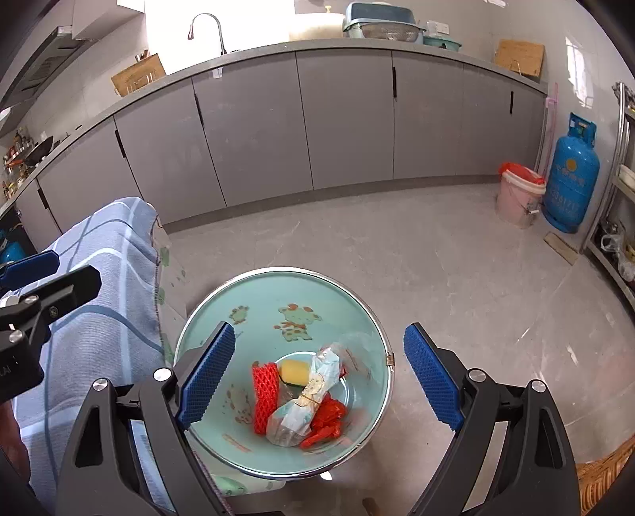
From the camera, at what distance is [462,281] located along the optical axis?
0.742m

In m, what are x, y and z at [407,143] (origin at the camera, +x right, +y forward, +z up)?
(0.425, 1.018, 0.562)

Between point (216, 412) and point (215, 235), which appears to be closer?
point (216, 412)

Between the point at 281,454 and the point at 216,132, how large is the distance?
1.065m

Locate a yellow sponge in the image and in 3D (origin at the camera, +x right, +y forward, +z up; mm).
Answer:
(294,371), at (-36, 344, -168)

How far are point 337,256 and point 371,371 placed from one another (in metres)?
0.673

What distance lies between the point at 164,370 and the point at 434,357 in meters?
0.100

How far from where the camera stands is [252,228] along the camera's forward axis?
108.4 centimetres

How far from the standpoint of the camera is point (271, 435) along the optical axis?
253 mm

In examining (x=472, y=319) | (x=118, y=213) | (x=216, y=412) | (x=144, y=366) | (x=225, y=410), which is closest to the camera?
(x=144, y=366)

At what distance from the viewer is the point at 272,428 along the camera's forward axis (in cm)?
25.8

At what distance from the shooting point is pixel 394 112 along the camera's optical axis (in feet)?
2.983

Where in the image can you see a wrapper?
[306, 401]

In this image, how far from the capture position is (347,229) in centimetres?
101.0

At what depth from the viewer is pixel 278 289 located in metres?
0.291

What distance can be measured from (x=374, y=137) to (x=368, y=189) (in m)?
0.274

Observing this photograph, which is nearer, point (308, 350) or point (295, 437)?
point (295, 437)

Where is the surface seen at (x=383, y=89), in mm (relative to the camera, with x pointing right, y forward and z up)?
(279, 830, 732)

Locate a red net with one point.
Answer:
(264,391)

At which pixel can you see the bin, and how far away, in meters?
[199, 330], 0.248 meters

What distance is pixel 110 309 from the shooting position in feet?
0.534
